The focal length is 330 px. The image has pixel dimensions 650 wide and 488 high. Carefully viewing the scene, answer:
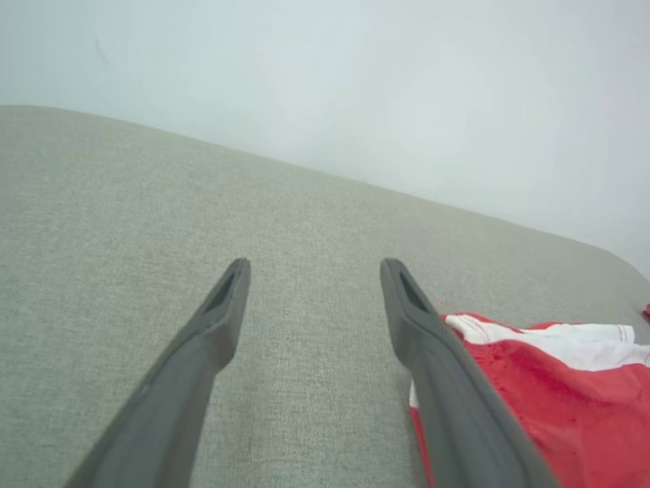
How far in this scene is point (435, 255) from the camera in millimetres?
349

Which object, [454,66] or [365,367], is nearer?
[365,367]

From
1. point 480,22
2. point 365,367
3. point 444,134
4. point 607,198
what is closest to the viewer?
point 365,367

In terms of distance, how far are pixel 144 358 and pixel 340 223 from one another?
210mm

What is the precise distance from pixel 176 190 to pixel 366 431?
9.59 inches

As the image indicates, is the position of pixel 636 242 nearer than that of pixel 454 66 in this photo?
No

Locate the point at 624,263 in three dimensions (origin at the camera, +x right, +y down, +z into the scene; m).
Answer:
(0.542, 0.036, 0.604)

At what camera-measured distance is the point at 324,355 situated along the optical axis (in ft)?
0.71

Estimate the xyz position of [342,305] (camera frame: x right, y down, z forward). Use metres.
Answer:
(0.013, 0.046, 0.251)

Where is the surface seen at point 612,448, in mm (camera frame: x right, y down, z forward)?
(211, 150, 243)

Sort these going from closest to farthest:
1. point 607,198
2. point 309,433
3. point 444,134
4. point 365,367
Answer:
point 309,433 → point 365,367 → point 444,134 → point 607,198

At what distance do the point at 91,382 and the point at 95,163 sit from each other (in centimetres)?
21.0

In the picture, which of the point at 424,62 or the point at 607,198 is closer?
the point at 424,62

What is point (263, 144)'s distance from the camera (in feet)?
1.84

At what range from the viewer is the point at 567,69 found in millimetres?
533

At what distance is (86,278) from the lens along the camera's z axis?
0.20m

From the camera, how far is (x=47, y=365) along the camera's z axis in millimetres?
161

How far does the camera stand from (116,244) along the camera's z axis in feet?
0.74

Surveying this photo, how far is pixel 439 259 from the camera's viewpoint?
0.34 meters

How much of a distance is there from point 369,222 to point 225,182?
15.3 centimetres

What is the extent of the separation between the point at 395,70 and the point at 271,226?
0.37 m

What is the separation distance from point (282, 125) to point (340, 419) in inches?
18.43

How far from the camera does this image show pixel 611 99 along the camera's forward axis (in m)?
0.57
